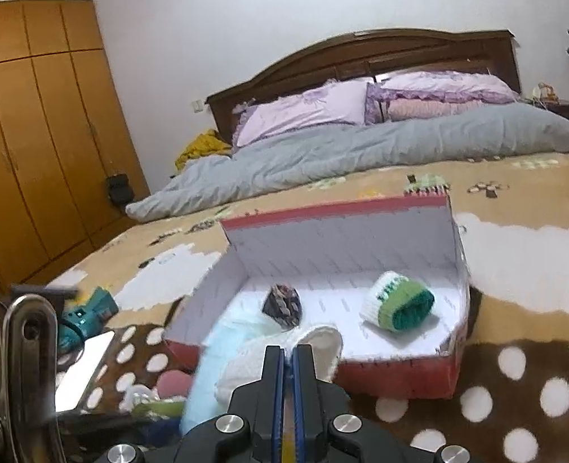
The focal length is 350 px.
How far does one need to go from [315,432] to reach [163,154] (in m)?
3.041

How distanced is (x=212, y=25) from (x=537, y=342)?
8.825ft

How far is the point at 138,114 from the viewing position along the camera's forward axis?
2.744 meters

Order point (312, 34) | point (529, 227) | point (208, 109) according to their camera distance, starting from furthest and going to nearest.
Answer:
point (208, 109) > point (312, 34) > point (529, 227)

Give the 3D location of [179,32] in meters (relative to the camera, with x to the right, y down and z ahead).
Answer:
(-0.819, -1.576, 2.324)

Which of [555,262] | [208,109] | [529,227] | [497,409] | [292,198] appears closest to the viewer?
[497,409]

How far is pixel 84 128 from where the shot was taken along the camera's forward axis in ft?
7.763

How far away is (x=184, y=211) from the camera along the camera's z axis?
4.127 ft

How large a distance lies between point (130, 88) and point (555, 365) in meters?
3.218

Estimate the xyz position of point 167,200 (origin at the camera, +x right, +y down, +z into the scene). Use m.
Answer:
(-0.466, -0.129, 1.325)

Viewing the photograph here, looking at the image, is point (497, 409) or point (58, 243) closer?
point (497, 409)

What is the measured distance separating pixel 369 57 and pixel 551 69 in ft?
3.972

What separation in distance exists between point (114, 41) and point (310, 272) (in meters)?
3.150

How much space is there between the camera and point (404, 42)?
6.038 feet

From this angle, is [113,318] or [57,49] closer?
[113,318]

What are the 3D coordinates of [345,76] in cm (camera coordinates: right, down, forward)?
(38.6, -100.5, 206.9)

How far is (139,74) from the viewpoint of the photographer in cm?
257.1

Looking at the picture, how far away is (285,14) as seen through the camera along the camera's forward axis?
2041 mm

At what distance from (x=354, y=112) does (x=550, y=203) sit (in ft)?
3.930

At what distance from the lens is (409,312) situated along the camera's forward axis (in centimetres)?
27.8

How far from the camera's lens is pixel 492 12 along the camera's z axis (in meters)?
1.553

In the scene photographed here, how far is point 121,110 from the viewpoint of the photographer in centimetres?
274.4

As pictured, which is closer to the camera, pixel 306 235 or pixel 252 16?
pixel 306 235
